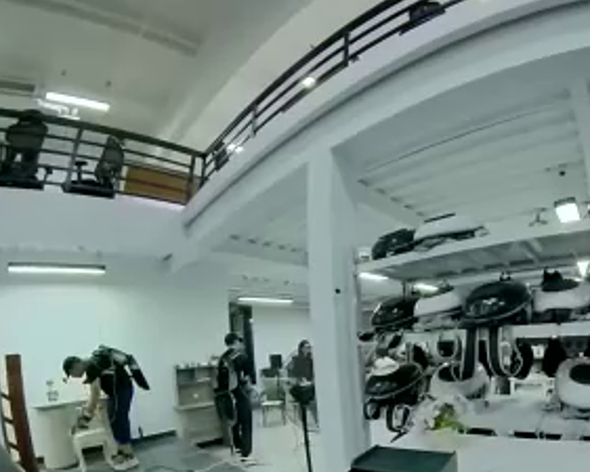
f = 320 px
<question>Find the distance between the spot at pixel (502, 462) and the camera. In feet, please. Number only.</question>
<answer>2</answer>
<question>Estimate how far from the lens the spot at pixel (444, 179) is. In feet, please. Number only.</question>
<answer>9</answer>
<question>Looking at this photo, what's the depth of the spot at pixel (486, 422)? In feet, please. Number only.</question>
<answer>3</answer>
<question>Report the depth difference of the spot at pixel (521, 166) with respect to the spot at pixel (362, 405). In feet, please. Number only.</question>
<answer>2</answer>
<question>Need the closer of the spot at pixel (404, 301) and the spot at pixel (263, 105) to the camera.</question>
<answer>spot at pixel (404, 301)</answer>
